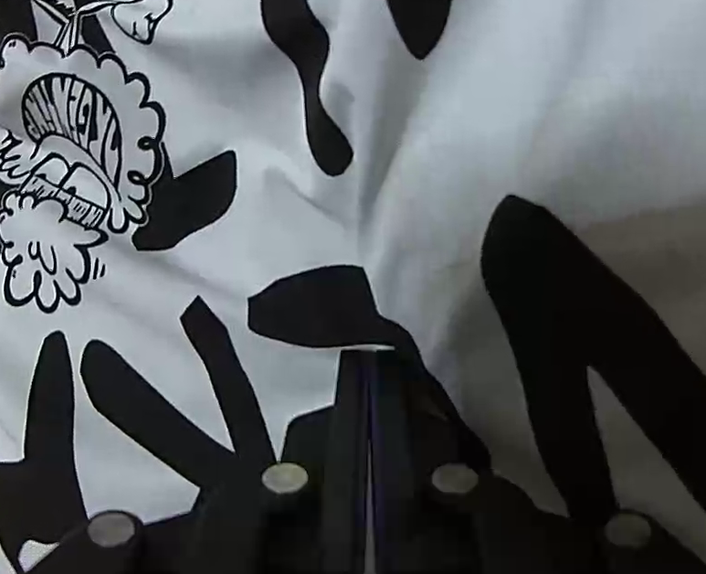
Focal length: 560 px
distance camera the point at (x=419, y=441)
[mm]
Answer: Roughly 95 millimeters from the viewpoint.
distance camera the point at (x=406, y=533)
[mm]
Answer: Roughly 76 millimeters from the viewpoint.
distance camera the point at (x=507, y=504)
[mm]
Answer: Roughly 76 millimeters from the viewpoint.
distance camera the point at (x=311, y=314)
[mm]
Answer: Roughly 130 millimeters from the viewpoint.
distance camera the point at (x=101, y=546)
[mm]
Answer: Roughly 66 millimeters from the viewpoint.
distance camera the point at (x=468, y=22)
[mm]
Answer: Roughly 95 millimeters from the viewpoint.
